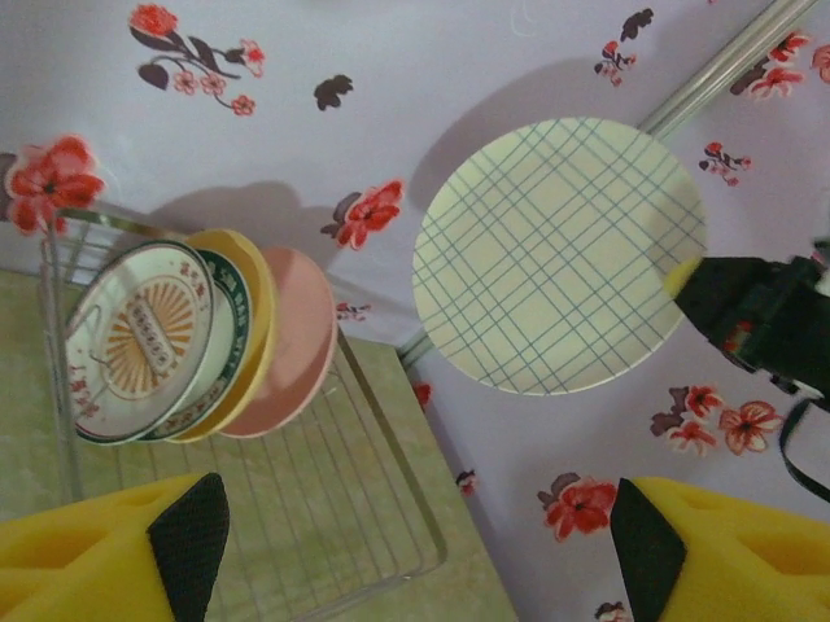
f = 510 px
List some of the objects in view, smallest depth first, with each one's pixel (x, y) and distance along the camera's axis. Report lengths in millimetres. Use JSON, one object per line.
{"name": "white patterned plate", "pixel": [138, 341], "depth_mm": 442}
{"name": "green-rimmed plate", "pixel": [234, 310], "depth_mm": 451}
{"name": "yellow plate", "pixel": [237, 249], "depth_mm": 464}
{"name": "pink plate", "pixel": [308, 337], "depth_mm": 505}
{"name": "metal wire dish rack", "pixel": [330, 513], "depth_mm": 579}

